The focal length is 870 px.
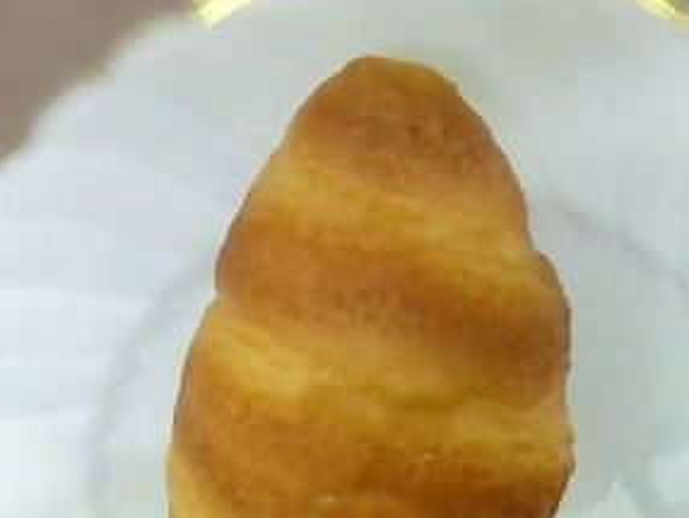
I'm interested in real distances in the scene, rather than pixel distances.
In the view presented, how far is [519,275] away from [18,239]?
0.080 meters

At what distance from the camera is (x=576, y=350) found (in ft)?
0.442

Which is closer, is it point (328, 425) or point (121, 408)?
point (328, 425)

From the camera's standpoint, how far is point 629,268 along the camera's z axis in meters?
0.129

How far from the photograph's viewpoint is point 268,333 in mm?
107

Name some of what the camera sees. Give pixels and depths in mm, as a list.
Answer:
- golden-brown ridged bread (372,415): 102 mm

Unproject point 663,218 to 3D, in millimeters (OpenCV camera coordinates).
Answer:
(48, -7, 125)

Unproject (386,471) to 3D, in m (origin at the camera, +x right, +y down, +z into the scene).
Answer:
(0.005, 0.025, 0.102)

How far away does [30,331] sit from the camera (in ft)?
0.461

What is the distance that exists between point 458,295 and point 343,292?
1.4 centimetres

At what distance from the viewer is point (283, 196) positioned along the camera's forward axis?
108 mm

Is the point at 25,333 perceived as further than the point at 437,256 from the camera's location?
Yes

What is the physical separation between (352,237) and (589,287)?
47mm

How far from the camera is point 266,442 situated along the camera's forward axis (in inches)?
4.12

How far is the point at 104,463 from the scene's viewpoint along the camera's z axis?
0.148 meters

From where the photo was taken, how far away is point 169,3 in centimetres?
13.4

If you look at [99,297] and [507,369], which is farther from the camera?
[99,297]

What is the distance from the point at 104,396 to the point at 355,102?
7.1cm
